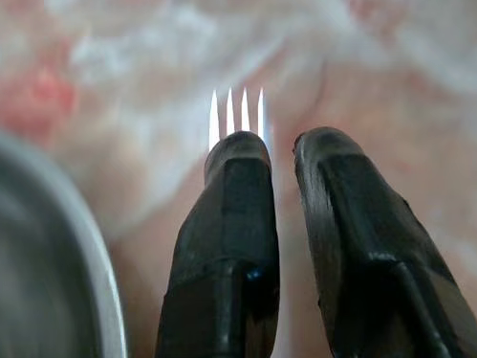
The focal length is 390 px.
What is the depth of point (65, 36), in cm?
19.8
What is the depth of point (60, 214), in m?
0.124
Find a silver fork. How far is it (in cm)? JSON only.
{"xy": [228, 119], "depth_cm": 15.8}
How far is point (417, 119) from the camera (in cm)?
15.3
